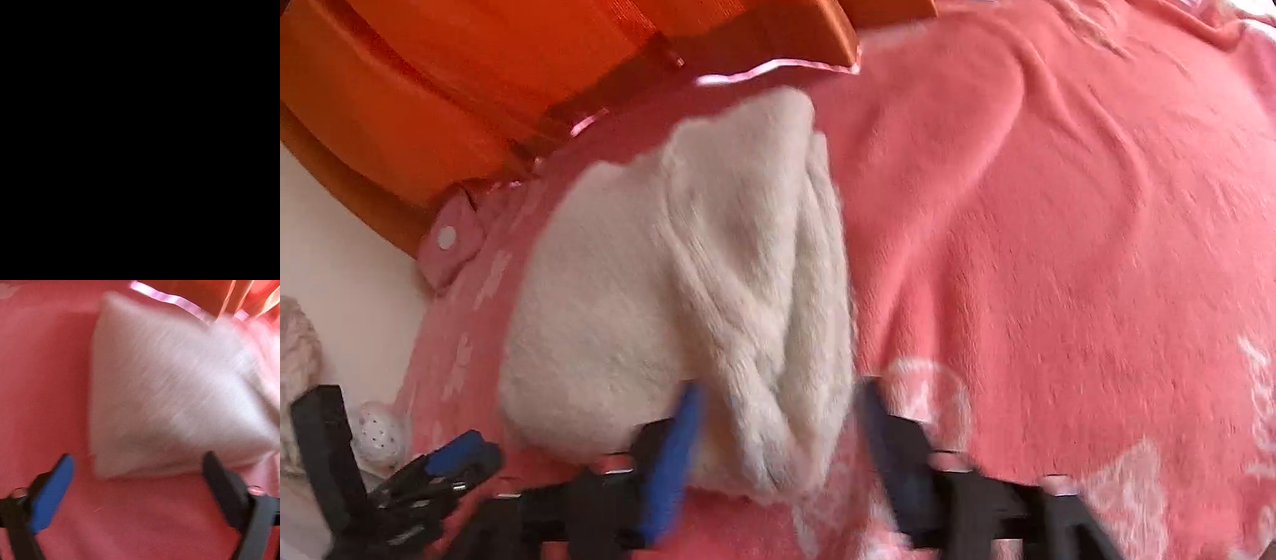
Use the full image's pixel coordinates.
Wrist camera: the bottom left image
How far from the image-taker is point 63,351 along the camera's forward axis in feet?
0.789

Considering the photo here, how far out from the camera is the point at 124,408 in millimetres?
155

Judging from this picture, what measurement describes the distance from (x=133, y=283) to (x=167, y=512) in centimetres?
50.8

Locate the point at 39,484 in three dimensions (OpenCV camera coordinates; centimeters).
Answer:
(-4.7, 3.2, 7.7)

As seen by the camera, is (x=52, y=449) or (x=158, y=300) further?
(x=158, y=300)

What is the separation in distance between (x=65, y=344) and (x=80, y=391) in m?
0.090

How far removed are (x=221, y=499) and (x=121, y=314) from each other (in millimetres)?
207

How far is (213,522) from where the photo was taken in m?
0.186

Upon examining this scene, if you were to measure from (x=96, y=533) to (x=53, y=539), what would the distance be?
0.043m

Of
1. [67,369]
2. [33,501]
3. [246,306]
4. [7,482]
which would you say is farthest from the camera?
[246,306]

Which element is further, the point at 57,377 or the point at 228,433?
the point at 57,377

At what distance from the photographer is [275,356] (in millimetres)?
437

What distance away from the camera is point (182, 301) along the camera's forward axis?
39.9cm

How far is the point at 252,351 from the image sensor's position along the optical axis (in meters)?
0.395

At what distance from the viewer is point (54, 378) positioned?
8.63 inches

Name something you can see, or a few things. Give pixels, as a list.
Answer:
- small cream fleece garment (177, 393)

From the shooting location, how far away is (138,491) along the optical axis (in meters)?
0.185

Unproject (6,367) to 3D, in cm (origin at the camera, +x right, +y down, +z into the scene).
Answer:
(-18.7, -7.0, 20.7)
